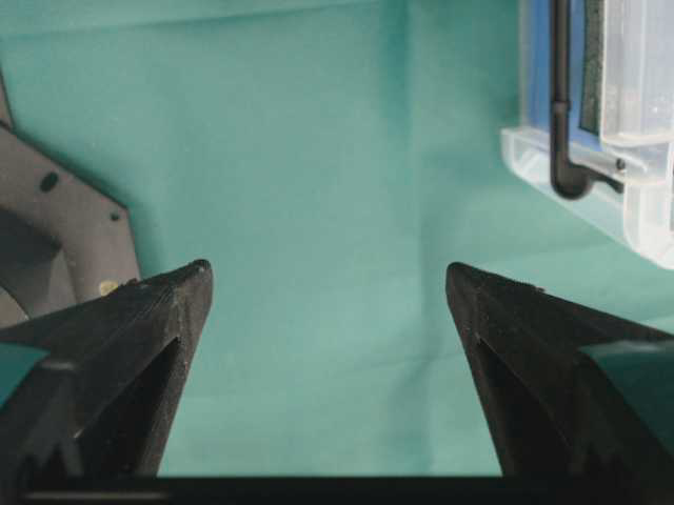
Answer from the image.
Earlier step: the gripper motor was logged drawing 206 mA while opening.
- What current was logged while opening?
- The gripper motor was logged drawing 206 mA while opening.
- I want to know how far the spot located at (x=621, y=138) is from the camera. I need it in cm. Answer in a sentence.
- The range from the camera to the spot located at (x=621, y=138) is 27.3 cm.
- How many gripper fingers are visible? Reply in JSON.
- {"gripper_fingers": 2}
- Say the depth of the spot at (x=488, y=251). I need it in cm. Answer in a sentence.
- The z-distance from the camera to the spot at (x=488, y=251) is 45.6 cm.
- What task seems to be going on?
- An open gripper is held over a cloth-covered surface, perhaps to pick up one of the items near it, but the exact task isn't clear.
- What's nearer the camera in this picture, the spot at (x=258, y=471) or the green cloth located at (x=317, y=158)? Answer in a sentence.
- Between the green cloth located at (x=317, y=158) and the spot at (x=258, y=471), the nearer to the camera turns out to be the green cloth located at (x=317, y=158).
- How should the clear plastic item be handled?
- Grip it gently by its solid edges, without squeezing hard, so the plastic doesn't crack.
